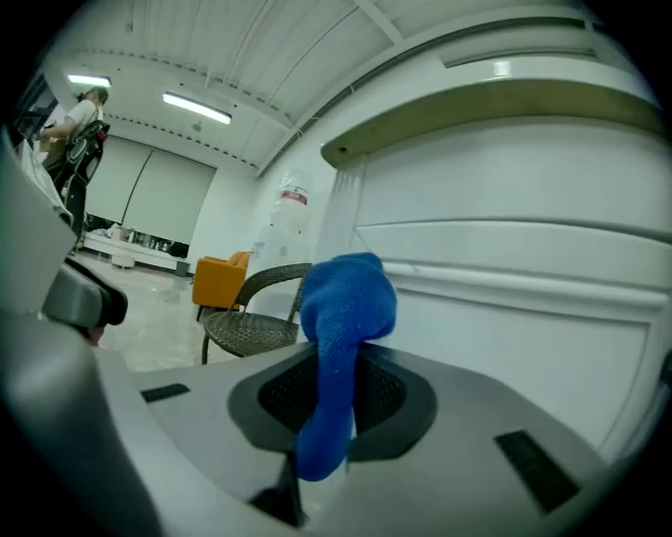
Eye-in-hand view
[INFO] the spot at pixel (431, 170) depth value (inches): 4.1
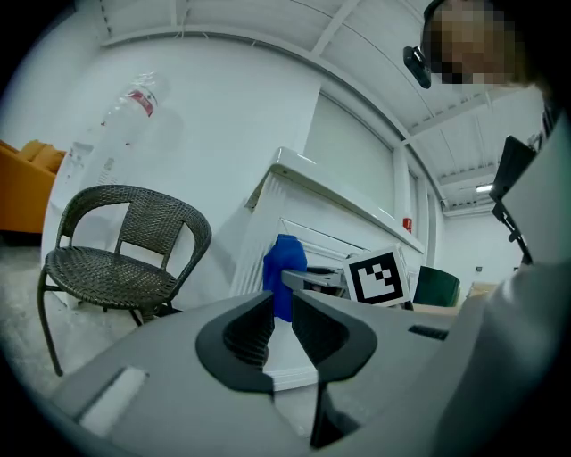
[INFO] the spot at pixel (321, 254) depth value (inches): 12.7
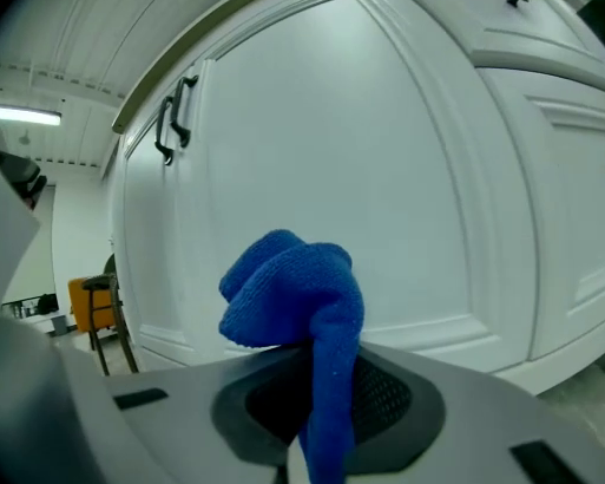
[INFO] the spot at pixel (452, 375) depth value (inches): 1.7
